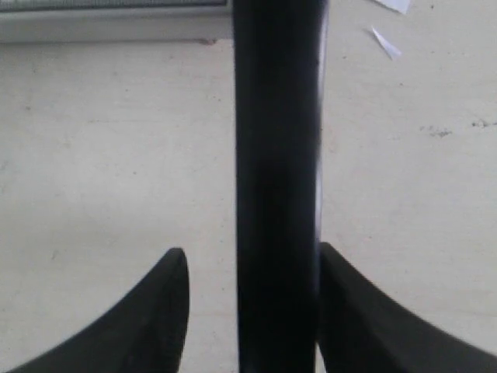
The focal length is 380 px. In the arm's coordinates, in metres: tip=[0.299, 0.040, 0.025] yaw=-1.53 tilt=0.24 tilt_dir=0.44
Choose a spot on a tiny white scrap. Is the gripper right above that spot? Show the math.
Tiny white scrap: pixel (390, 50)
Where the gripper would land: (252, 277)
Gap right in the image ≈ 0.048 m
Gap up in the image ≈ 0.076 m
Image right, in the arm's axes = (cos(yaw), sin(yaw)) = (cos(-1.53), sin(-1.53)) = (0.041, -0.999)
Image up, in the arm's axes = (-sin(yaw), cos(yaw)) = (0.999, 0.041)
Move = gap right × image right + gap up × image up = 0.048 × (0.041, -0.999) + 0.076 × (0.999, 0.041) = (0.078, -0.045) m
Target = tip + move = (0.299, 0.040) + (0.078, -0.045) = (0.377, -0.005) m
Distance to move = √(0.078² + (-0.045)²) = 0.090 m
Lined up (within 0.02 m)? 0.090 ≥ 0.02, so no
